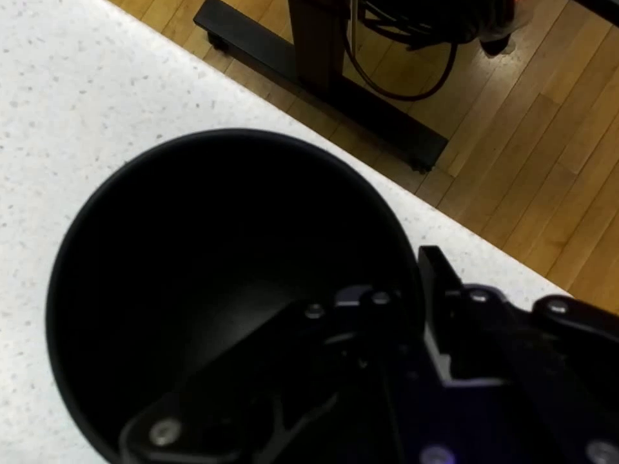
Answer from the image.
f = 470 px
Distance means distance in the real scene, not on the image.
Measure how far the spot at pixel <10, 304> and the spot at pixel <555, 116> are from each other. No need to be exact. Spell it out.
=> forty-seven inches
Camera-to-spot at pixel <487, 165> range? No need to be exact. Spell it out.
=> forty-four inches
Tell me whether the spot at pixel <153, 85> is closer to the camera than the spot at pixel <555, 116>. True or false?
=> true
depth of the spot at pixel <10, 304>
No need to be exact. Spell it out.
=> nine inches
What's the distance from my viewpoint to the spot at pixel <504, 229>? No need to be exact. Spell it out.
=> forty-four inches
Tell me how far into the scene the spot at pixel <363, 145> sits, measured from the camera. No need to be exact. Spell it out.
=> forty-four inches
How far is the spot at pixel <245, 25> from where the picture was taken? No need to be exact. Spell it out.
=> forty-two inches
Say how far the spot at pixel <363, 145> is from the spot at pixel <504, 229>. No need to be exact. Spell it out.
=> fifteen inches
